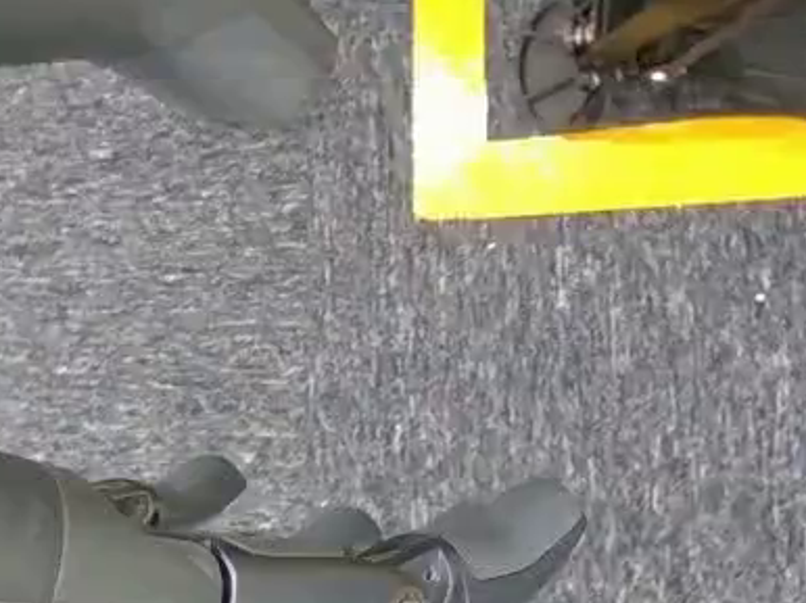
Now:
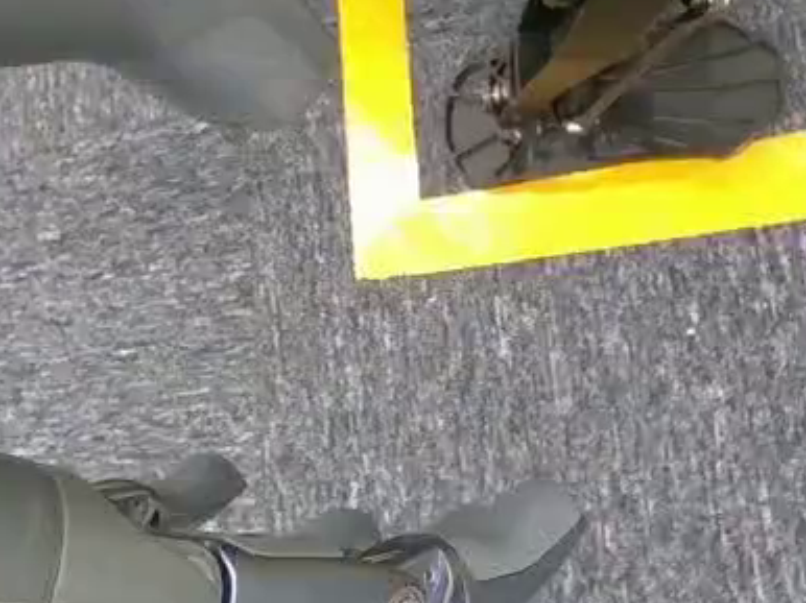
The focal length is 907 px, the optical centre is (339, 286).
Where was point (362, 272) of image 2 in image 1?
[421, 212]
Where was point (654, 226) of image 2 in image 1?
[733, 185]
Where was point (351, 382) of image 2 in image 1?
[403, 323]
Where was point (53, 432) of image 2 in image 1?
[96, 353]
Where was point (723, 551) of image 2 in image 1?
[774, 523]
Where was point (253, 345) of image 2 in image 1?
[304, 279]
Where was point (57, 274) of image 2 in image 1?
[107, 193]
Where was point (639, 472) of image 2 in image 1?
[694, 437]
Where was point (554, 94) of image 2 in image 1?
[642, 41]
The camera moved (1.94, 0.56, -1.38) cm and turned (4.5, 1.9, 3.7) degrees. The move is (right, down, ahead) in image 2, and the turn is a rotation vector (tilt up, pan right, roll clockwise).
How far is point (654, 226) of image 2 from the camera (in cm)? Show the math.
In image 1: (733, 185)
Lens distortion: small
Without the rotation = (733, 185) rotated by (-4.5, -1.9, -3.7) degrees = (690, 234)
Disparity in x = 690 - 654 = 36 px
Pixels from centre = 690 - 339 = 351 px
Depth = (focal length · move right - pixels from centre · move ahead) / disparity = (907 · 1.94 - 351 · (-1.38)) / 36 = (1759.58 - (-484.38)) / 36 = 2243.96 / 36 = 62.3 cm
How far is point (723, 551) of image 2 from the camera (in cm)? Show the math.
In image 1: (774, 523)
Lens distortion: small
Without the rotation = (774, 523) rotated by (-4.5, -1.9, -3.7) degrees = (764, 568)
Disparity in x = 764 - 723 = 41 px
Pixels from centre = 764 - 339 = 425 px
Depth = (focal length · move right - pixels from centre · move ahead) / disparity = (907 · 1.94 - 425 · (-1.38)) / 41 = (1759.58 - (-586.5)) / 41 = 2346.08 / 41 = 57.2 cm
